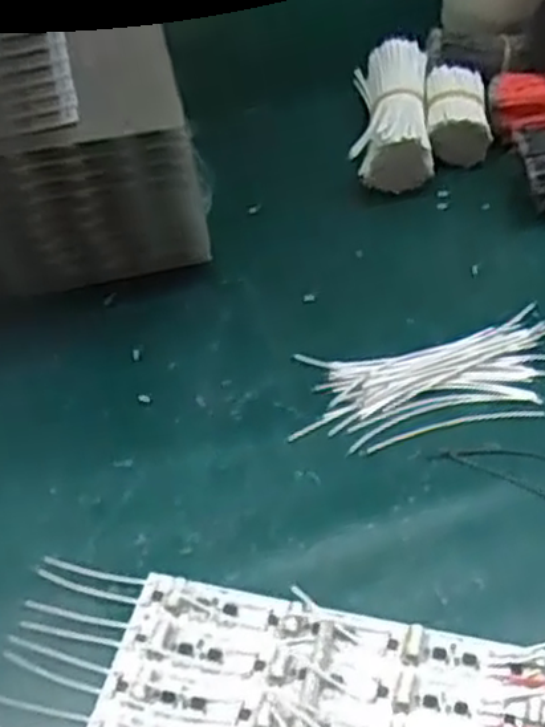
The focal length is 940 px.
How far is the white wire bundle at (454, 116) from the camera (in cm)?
51.9
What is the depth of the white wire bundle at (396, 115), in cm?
51.6
